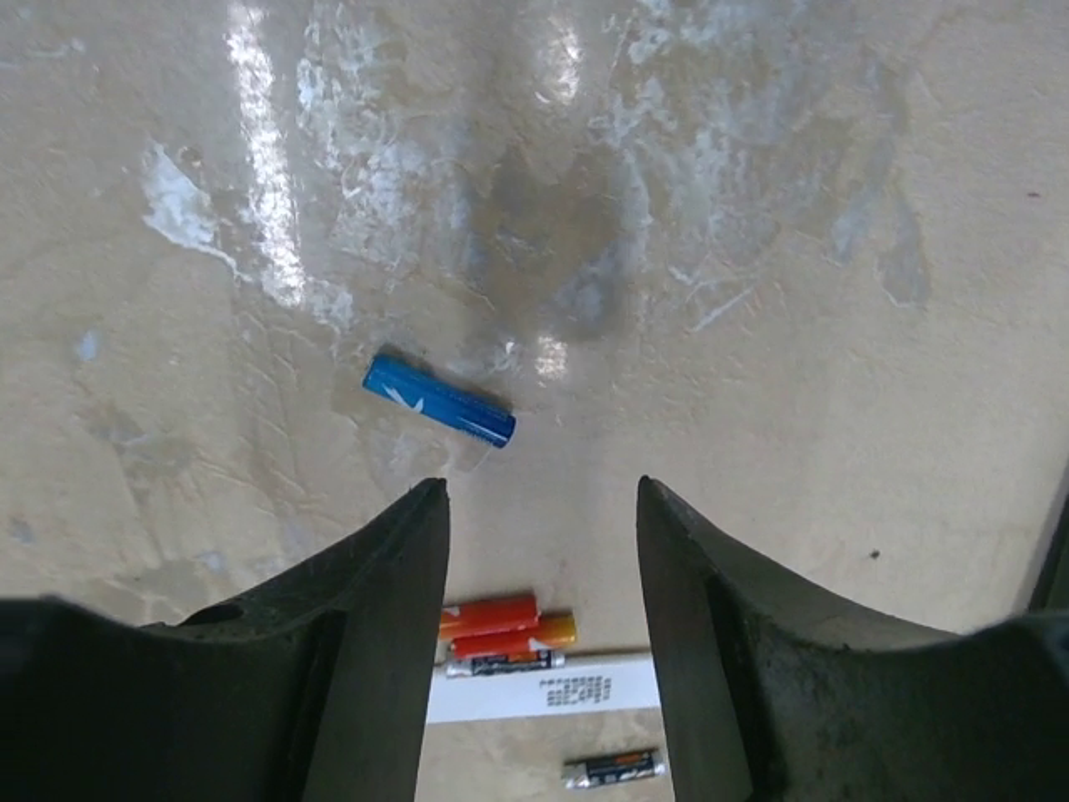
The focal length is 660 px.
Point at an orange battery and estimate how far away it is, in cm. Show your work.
Pixel: (555, 634)
Endpoints: (454, 648), (574, 629)
Size in the image = sqrt((574 - 454)**2 + (648 - 629)**2) = 121 px
Real size ~ 4.2 cm
Depth = focal length * real size / size in the image = 660 * 4.2 / 121 = 22.9 cm
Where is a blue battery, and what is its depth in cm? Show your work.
Pixel: (391, 380)
Endpoints: (369, 368), (512, 432)
Size in the image = sqrt((512 - 369)**2 + (432 - 368)**2) = 157 px
Real size ~ 4.3 cm
Depth = focal length * real size / size in the image = 660 * 4.3 / 157 = 18.1 cm
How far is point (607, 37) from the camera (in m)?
0.146
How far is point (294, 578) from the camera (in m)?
0.087
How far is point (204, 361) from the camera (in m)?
0.174
